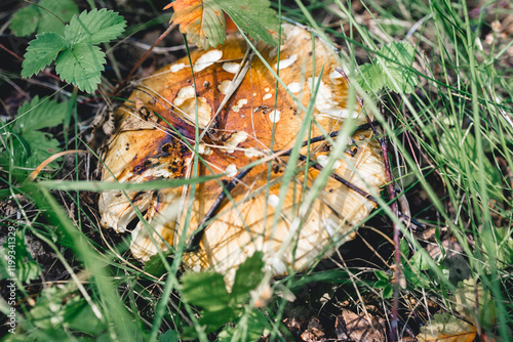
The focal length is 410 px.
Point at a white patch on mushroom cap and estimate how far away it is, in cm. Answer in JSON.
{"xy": [328, 101], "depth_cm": 21.2}
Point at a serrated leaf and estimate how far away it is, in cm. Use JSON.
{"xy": [94, 27], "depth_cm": 22.1}
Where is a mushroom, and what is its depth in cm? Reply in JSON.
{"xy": [230, 152], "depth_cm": 20.4}
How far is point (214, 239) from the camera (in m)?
0.185
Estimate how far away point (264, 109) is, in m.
0.216
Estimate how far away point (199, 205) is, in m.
0.191
